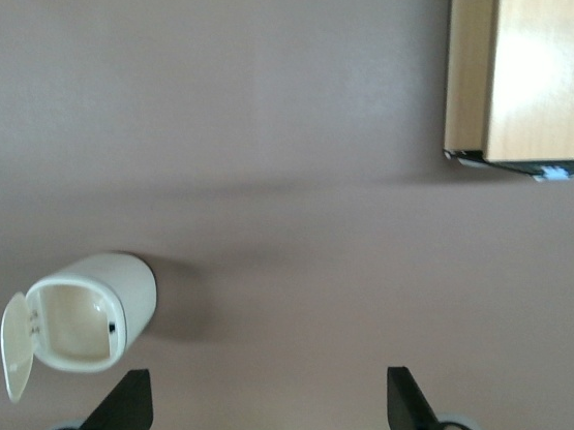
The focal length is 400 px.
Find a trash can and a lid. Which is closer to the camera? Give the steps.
Trash can: at (79, 318), depth ≈ 55.3 cm
Lid: at (17, 342), depth ≈ 46.1 cm
Comparison: 46.1 < 55.3
Closer: lid
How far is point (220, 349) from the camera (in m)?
0.654
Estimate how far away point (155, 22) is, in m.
0.536
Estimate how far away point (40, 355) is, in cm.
51.5
